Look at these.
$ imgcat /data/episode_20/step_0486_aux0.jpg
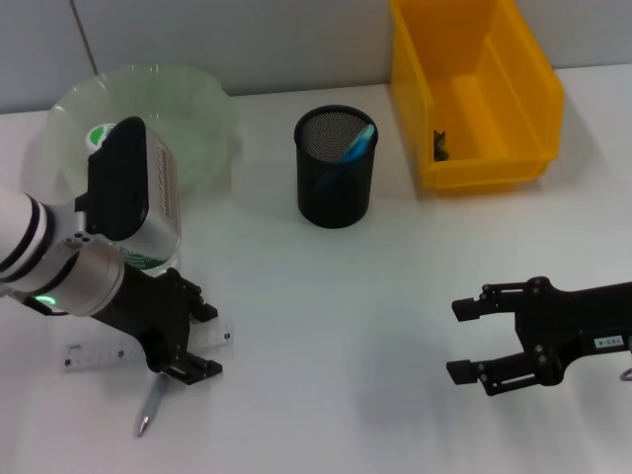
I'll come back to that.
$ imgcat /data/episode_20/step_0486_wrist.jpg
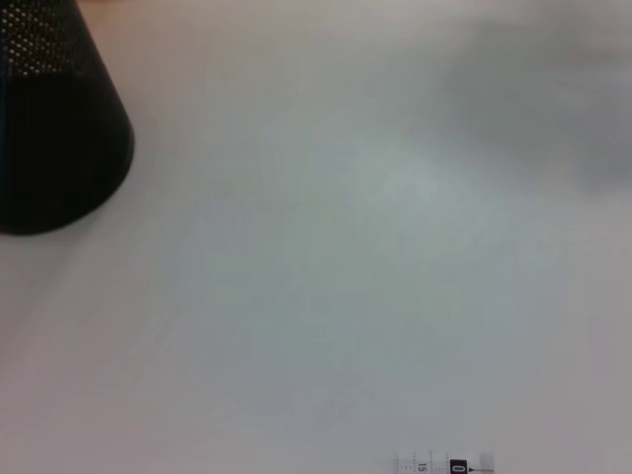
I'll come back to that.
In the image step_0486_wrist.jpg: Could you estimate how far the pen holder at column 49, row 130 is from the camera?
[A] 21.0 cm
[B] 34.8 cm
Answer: [A]
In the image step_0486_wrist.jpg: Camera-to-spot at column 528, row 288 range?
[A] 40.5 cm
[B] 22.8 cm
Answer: [B]
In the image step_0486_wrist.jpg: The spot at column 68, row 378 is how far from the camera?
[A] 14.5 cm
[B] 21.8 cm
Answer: [B]
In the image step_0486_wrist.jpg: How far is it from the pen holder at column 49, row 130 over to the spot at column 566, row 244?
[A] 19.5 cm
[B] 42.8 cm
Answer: [A]
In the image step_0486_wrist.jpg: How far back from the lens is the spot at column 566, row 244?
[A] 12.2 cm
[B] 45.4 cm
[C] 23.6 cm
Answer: [C]
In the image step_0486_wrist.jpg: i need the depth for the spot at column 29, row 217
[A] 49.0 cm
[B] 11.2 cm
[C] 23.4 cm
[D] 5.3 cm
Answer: [C]
